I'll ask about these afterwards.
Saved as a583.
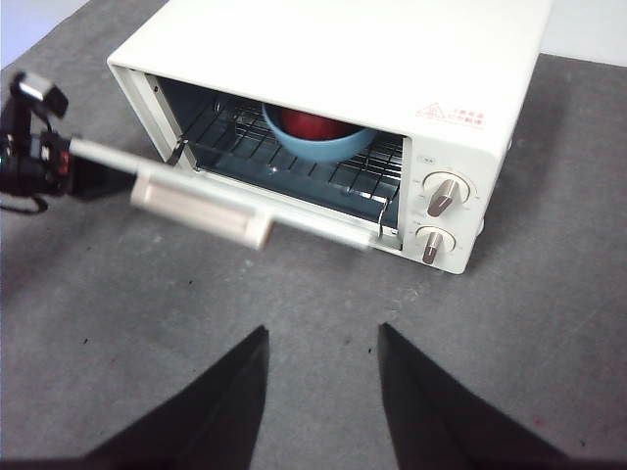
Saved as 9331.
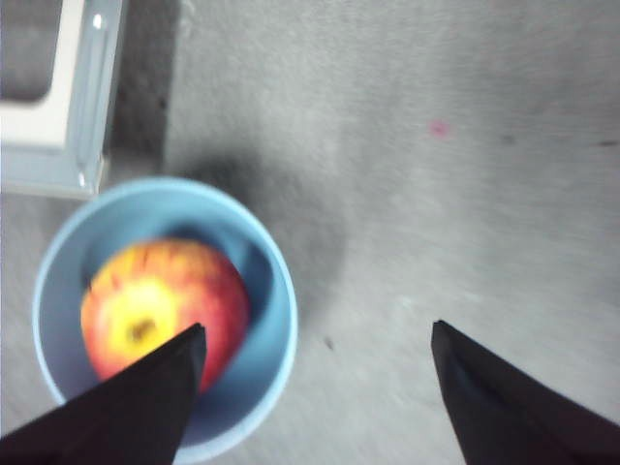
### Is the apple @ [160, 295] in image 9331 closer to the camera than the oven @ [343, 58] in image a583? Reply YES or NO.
YES

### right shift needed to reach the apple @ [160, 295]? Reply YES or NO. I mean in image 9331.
NO

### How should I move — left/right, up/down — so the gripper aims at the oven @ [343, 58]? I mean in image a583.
Right 1.8 cm and up 7.4 cm

